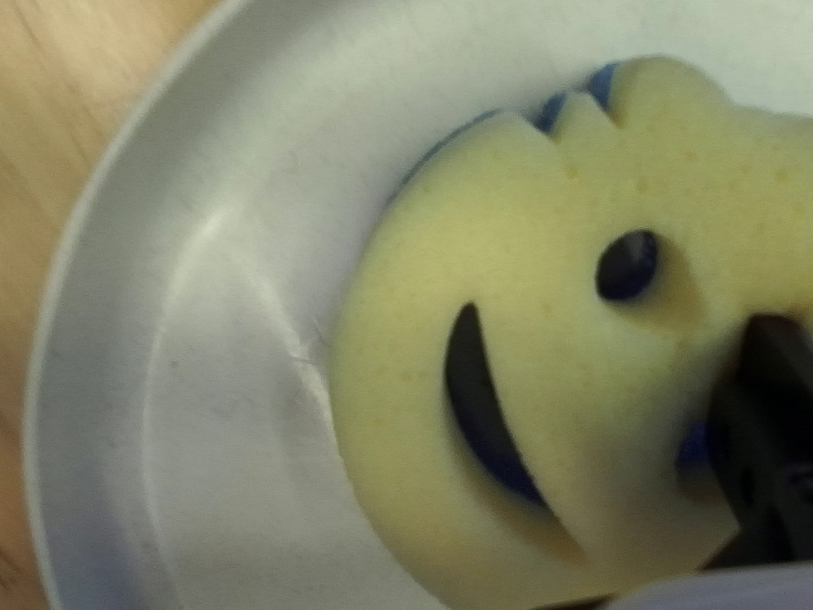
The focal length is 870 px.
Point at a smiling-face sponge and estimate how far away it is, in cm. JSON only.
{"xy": [692, 168], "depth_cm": 14.5}
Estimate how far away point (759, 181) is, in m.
0.144
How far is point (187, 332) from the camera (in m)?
0.183
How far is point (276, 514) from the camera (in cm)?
20.0
